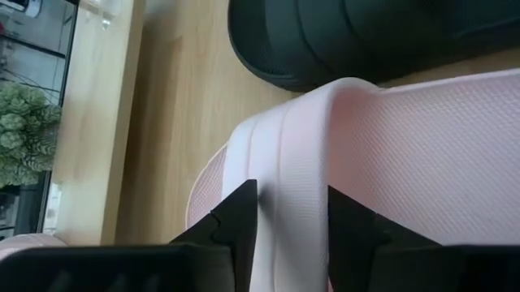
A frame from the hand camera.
The side offset from the fingertips to the potted plant works out to 318 mm to the left.
Right now, the wide strap near [277, 144] is 21 mm from the gripper tips.
The potted plant lies ahead of the gripper tips, along the gripper axis, by 239 mm.
